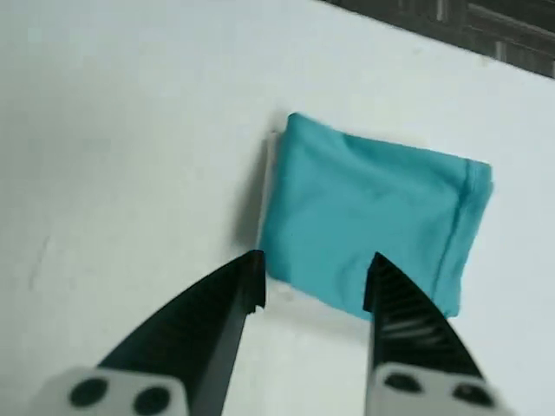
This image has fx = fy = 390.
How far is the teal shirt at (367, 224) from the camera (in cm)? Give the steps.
Real span ~ 14.1 cm
Endpoints: (344, 310), (389, 142)
Span in pixels = sqrt((389 - 344)**2 + (310 - 142)**2) = 174 px
Distance from the camera = focal length * real span / span in pixels = 390 * 14.1 / 174 = 31.6 cm
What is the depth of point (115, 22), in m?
0.331
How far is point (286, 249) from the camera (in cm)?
27.6
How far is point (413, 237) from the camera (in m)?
0.306
